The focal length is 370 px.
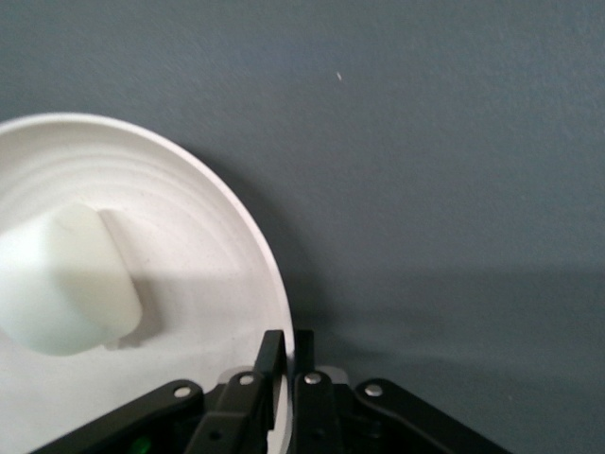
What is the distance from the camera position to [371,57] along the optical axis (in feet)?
0.507

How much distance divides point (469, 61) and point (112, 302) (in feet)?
0.622

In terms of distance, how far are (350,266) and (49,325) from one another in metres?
0.130

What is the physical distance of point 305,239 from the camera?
0.167 metres

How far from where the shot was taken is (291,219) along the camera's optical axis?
167 millimetres

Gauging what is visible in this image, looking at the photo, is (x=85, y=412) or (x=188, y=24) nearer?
(x=188, y=24)

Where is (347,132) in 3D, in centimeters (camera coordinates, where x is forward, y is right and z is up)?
(15.9, 1.8, 4.2)

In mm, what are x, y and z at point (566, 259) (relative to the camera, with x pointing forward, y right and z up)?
(153, 111, -13)

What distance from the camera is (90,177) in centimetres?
17.4

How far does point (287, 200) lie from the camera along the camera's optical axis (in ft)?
0.546

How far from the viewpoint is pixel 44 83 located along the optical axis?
17.5 cm

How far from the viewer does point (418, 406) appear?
0.333ft

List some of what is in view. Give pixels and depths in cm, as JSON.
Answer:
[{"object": "plate", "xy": [198, 246], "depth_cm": 17.8}, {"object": "bun", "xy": [61, 283], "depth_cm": 15.3}]

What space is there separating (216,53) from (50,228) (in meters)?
0.106

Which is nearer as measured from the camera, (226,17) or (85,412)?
(226,17)

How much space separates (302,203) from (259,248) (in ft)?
0.097

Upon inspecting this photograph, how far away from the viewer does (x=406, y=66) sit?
15.3 cm
